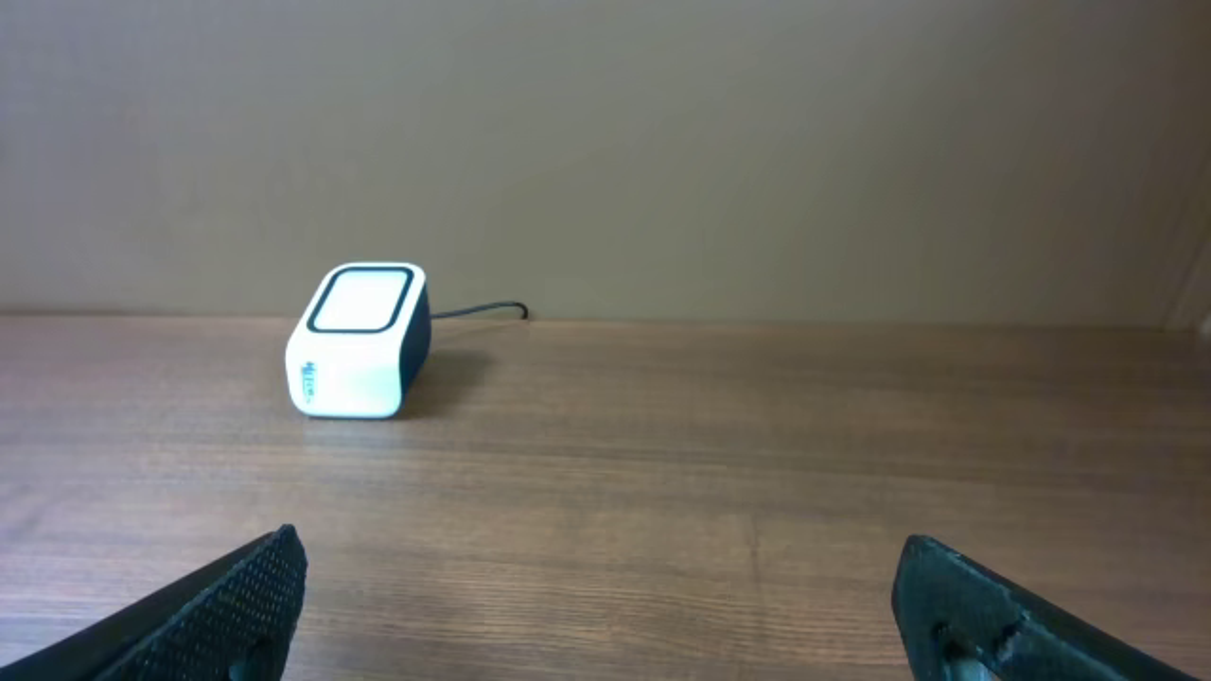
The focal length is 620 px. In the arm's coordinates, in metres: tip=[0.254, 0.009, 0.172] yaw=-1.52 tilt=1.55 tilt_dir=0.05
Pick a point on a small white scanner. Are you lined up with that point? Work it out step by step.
Small white scanner: at (360, 339)
Where the gripper would land if it went straight down: below the image
Gap right in the image: about -0.186 m
Gap up in the image: about 0.349 m
Image right, in the arm's axes = (cos(yaw), sin(yaw)) = (cos(-1.52), sin(-1.52)) = (0.051, -0.999)
Image up, in the arm's axes = (-sin(yaw), cos(yaw)) = (0.999, 0.051)
Move = gap right * image right + gap up * image up = -0.186 * (0.051, -0.999) + 0.349 * (0.999, 0.051) = (0.339, 0.204) m
New position = tip + move = (0.254, 0.009) + (0.339, 0.204) = (0.593, 0.213) m
Distance to move = sqrt(0.339^2 + 0.204^2) = 0.396 m
Lined up (within 0.02 m)? 0.396 >= 0.02, so no
